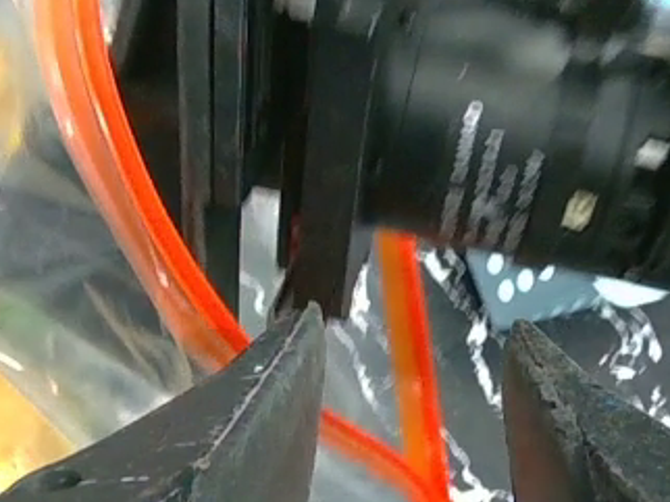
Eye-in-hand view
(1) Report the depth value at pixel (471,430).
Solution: 38.3 centimetres
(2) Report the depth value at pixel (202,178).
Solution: 13.6 centimetres
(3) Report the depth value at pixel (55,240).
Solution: 17.5 centimetres
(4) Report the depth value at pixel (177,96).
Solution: 13.6 centimetres
